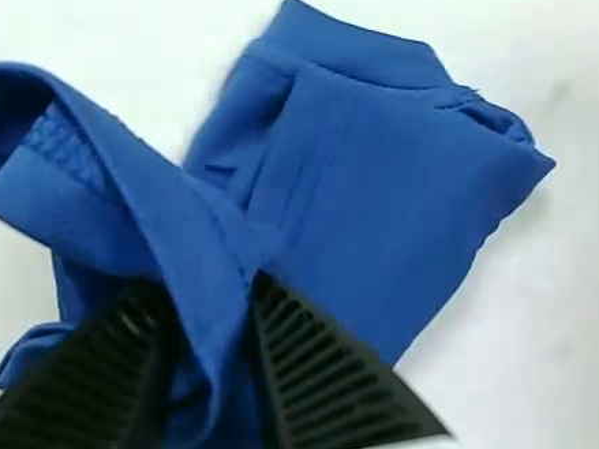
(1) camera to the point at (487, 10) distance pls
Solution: 21.7 centimeters
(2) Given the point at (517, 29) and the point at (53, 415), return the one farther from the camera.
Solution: The point at (517, 29)
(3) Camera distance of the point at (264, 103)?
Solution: 19.5 centimeters
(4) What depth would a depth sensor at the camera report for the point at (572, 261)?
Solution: 21.8 centimeters
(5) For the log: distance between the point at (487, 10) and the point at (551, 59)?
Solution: 2.7 centimeters
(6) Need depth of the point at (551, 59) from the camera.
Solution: 21.5 centimeters
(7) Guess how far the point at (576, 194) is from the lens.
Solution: 21.7 centimeters
